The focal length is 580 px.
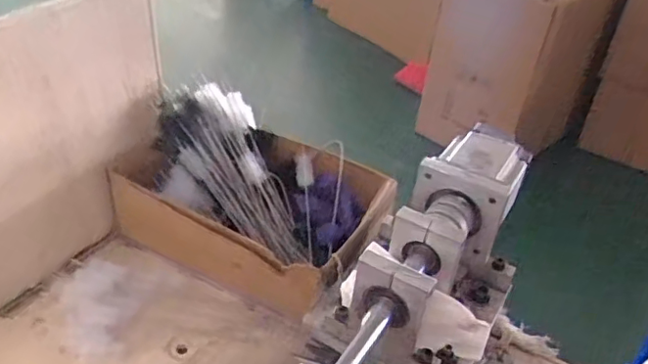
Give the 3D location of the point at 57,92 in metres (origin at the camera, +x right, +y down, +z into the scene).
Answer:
(-0.262, -0.088, 0.579)

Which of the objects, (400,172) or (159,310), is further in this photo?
(400,172)

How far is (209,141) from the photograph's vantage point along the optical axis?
697mm

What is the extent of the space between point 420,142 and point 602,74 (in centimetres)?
73.2

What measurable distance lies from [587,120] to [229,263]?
1893 mm

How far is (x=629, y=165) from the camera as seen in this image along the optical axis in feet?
7.475

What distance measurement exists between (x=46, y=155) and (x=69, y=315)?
0.164m

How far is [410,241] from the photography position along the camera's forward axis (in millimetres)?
503

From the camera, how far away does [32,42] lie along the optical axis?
1.769 ft

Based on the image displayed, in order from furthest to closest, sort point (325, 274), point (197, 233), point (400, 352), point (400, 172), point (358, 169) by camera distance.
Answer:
point (400, 172), point (358, 169), point (197, 233), point (325, 274), point (400, 352)

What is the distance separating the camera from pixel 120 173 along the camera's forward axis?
0.670 m

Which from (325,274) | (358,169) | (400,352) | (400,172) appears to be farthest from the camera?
(400,172)

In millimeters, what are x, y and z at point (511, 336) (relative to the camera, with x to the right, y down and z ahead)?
(200, 164, 613)

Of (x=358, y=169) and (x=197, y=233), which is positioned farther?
(x=358, y=169)

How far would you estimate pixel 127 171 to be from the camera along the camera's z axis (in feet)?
2.216

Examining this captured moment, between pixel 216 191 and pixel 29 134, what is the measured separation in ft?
0.649

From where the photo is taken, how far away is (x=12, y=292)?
2.037ft

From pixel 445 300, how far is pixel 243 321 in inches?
8.93

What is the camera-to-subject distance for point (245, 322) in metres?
0.615

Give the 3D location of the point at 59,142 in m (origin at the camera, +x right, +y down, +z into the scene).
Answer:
(-0.269, -0.040, 0.598)

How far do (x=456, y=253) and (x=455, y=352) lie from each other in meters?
0.096

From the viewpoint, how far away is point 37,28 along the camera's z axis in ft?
1.767

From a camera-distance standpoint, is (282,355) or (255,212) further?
(255,212)
